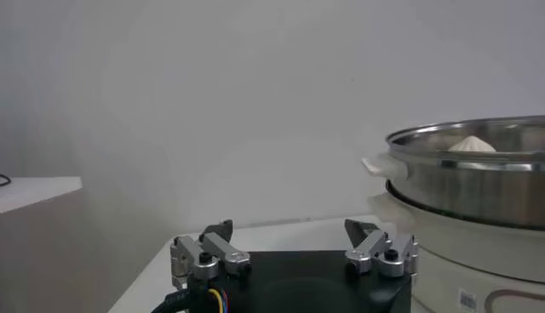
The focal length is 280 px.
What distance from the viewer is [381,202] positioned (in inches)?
14.97

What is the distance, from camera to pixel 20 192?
1.320 feet

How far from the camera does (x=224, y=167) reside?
67.9 centimetres

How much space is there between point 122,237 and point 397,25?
838 mm

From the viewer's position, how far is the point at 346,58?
61.4 centimetres

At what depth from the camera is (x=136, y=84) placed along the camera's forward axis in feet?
2.09

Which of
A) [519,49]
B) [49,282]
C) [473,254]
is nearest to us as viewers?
[473,254]

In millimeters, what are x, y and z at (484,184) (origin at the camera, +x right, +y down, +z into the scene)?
(199, 25, 263)

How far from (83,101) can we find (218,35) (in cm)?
35.4

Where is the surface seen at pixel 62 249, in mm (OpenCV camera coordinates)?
(-570, 243, 742)

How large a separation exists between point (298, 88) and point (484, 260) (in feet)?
1.53

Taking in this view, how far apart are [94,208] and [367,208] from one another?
2.276 feet

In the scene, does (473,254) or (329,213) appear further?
(329,213)

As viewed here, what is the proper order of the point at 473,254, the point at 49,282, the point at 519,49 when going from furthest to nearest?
the point at 49,282, the point at 519,49, the point at 473,254

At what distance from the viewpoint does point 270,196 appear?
2.271ft

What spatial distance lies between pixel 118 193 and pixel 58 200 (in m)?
0.16

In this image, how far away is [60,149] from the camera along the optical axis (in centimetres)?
67.6

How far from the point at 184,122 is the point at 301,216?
14.37 inches

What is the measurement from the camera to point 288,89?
633 millimetres

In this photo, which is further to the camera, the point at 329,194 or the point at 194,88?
the point at 329,194

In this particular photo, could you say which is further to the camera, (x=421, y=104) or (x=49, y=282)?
(x=49, y=282)

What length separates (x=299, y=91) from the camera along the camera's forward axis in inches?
24.92

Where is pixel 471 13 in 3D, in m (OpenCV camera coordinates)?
(0.417, -0.310, 0.588)
